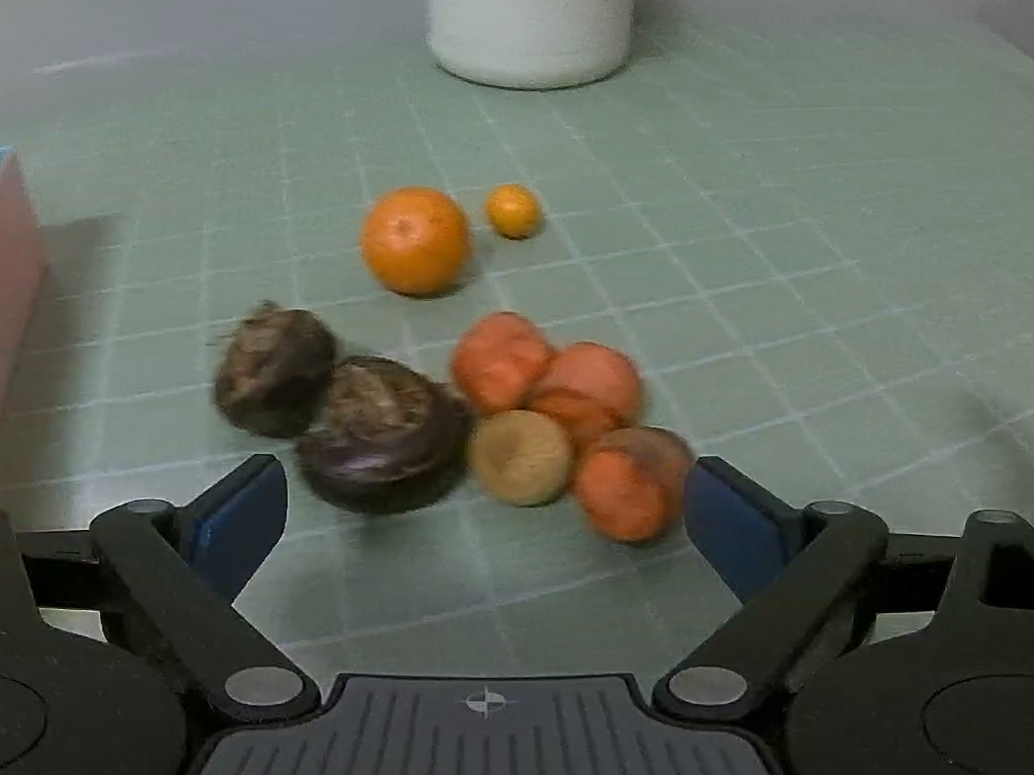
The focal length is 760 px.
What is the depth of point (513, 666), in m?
0.17
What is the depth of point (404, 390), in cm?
20.3
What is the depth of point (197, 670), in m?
0.06
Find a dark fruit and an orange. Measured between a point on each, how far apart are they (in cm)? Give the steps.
Dark fruit: pixel (275, 365), depth ~ 20.6 cm
Orange: pixel (416, 232), depth ~ 26.2 cm
Gap in the image plane ~ 5.3 cm
Depth gap = 26.2 - 20.6 = 5.6 cm
Distance = sqrt(gap in the image plane**2 + depth gap**2) = sqrt(5.3**2 + 5.6**2) = 7.7 cm
